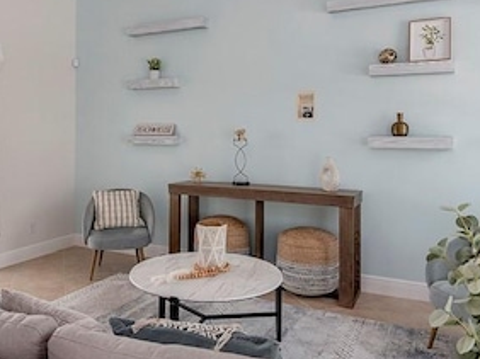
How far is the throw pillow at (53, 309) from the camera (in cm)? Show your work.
Endpoints: (0, 297), (107, 328)
Physical size ≈ 34.2 cm
Size in pixels = √((107 - 0)² + (328 - 297)²) = 111 px
Focal length ≈ 480 px
Distance from the camera = focal length · physical size / size in pixels = 480 · 34.2 / 111 = 147.9 cm
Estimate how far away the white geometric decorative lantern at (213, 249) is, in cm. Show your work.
Endpoints: (211, 224), (211, 269)
Physical size ≈ 27.8 cm
Size in pixels = 269 - 224 = 45 px
Distance from the camera = focal length · physical size / size in pixels = 480 · 27.8 / 45 = 296.5 cm
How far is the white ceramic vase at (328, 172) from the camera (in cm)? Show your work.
Endpoints: (328, 157), (331, 191)
Physical size ≈ 27.1 cm
Size in pixels = √((331 - 328)² + (191 - 157)²) = 34 px
Distance from the camera = focal length · physical size / size in pixels = 480 · 27.1 / 34 = 382.6 cm
